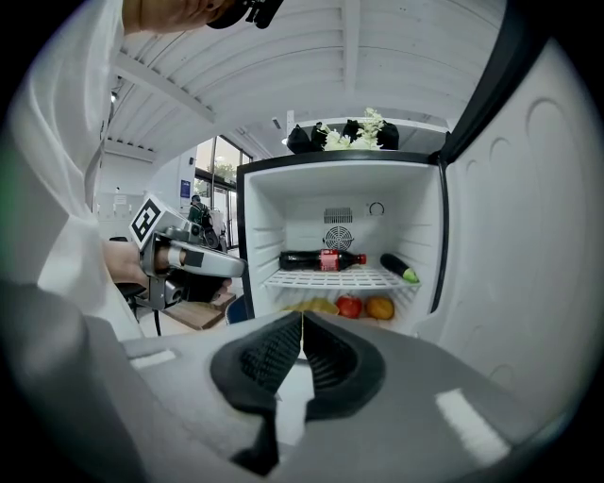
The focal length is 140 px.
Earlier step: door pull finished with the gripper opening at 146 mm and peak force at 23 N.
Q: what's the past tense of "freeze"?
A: Froze
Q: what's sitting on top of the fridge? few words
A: White flowers and some black objects
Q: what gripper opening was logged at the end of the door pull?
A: The gripper opening was logged as 146 mm.
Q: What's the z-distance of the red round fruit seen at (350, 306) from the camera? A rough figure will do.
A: Approximately 39 cm
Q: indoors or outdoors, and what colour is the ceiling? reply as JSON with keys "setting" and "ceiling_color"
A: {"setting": "indoors", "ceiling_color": "white"}
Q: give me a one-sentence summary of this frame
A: A gripper is in front of an open mini fridge holding a dark bottle and some produce, with a second gripper held by a hand on the left.
